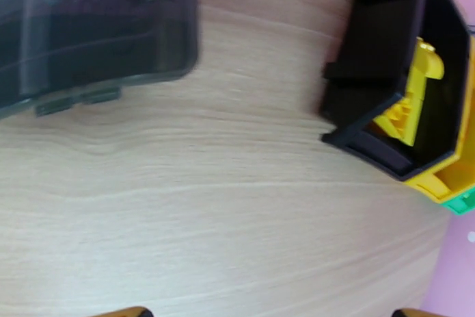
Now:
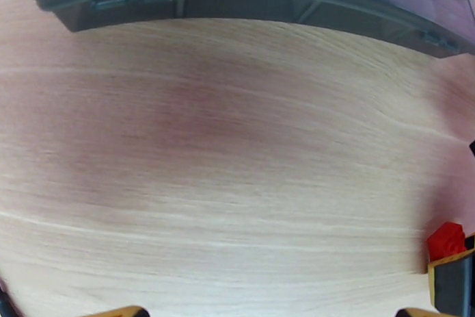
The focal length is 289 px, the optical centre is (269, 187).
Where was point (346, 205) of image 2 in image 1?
[44, 291]
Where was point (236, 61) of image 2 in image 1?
out of view
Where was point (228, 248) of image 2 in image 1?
out of view
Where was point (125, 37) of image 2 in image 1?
out of view
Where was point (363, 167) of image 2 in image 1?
[47, 257]
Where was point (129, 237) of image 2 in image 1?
out of view
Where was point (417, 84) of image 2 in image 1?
[112, 133]
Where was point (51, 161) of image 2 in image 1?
out of view
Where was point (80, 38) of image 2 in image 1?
out of view
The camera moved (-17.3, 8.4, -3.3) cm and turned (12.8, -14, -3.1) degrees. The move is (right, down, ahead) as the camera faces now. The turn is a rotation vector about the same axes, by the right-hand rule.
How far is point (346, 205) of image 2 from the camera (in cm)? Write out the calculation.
Match in image 1: (44, 291)
Lens distortion: too large to triangulate
Estimated depth ≈ 18.4 cm
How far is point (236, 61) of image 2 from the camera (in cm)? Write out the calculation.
Match in image 1: out of view, so can't triangulate
Estimated depth ≈ 15.5 cm
